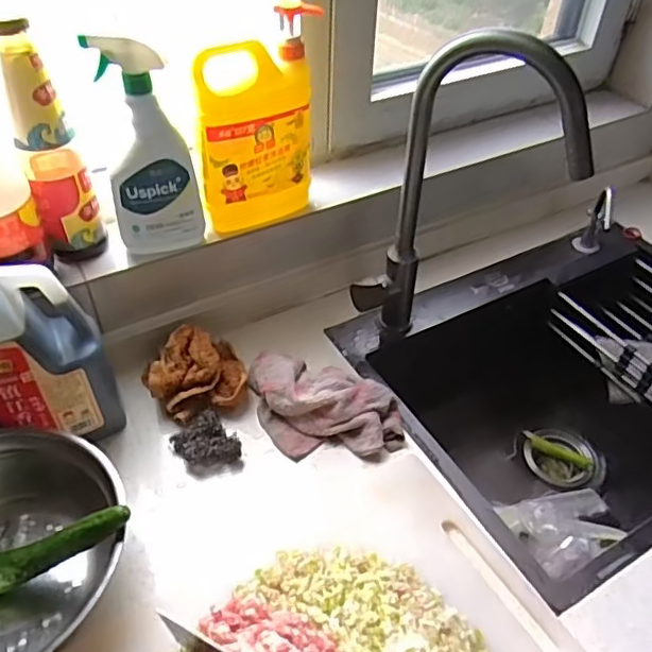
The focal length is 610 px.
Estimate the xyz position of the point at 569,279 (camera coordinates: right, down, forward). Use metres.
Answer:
(0.419, -0.079, 1.046)

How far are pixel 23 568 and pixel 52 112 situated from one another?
46.3cm

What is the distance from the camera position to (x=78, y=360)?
666mm

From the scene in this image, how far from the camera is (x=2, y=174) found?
637 mm

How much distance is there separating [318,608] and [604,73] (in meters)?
1.153

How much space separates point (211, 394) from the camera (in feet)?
2.531

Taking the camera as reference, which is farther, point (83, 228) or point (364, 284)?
point (364, 284)

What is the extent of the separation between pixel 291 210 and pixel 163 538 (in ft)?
1.498

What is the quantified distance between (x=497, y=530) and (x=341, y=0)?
700 millimetres

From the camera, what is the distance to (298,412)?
750 mm

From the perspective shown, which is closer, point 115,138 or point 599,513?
point 115,138

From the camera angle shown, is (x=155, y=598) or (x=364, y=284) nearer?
(x=155, y=598)

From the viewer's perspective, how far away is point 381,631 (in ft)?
1.822

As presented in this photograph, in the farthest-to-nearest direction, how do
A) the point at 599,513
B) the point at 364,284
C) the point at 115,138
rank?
1. the point at 599,513
2. the point at 364,284
3. the point at 115,138

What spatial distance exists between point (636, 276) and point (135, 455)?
911 millimetres

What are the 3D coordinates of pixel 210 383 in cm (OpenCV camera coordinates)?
(-14.4, 7.2, 76.0)

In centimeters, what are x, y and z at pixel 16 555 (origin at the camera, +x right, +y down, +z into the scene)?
(-29.0, 21.6, 57.1)

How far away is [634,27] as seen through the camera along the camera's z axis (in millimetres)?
1165

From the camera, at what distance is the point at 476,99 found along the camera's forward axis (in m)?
1.083

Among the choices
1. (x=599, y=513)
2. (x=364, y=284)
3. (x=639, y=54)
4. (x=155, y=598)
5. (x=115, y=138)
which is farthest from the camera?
(x=639, y=54)

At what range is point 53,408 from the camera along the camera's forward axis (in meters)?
0.676

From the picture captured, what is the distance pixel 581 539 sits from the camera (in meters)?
0.850

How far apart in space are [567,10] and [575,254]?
493 millimetres
